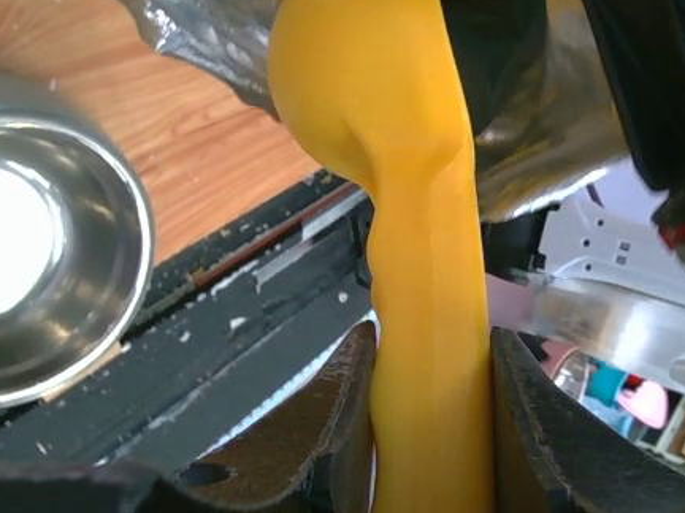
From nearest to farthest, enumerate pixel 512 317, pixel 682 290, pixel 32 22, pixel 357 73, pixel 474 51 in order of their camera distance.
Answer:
1. pixel 357 73
2. pixel 474 51
3. pixel 32 22
4. pixel 682 290
5. pixel 512 317

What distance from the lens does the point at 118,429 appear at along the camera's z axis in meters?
0.456

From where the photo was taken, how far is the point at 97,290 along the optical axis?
377mm

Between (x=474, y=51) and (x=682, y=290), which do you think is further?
(x=682, y=290)

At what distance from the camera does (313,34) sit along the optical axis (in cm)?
15.2

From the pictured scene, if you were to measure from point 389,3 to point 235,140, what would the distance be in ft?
1.063

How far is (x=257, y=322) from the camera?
52.1 centimetres

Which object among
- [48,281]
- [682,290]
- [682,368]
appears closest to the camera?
[48,281]

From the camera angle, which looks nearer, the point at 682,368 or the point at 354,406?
the point at 354,406

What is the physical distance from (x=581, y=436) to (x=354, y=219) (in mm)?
493

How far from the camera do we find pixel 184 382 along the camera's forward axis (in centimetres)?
48.7

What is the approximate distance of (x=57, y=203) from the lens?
0.367 metres

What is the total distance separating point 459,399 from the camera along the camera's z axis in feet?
0.380

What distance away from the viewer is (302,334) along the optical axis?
1.841 feet

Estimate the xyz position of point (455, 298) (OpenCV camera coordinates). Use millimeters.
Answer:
(22, 8, 128)

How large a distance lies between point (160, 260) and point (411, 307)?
0.341 meters

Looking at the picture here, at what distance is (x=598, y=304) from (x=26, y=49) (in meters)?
0.706

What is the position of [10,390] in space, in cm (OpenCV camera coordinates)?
(-15.2, 6.2, 34.0)

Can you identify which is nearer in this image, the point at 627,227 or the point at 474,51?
the point at 474,51

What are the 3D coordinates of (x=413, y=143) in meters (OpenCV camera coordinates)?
(0.015, -0.024, 0.143)

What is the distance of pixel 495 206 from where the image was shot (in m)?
0.216

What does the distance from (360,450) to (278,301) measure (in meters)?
0.440

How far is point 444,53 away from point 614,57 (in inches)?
1.93
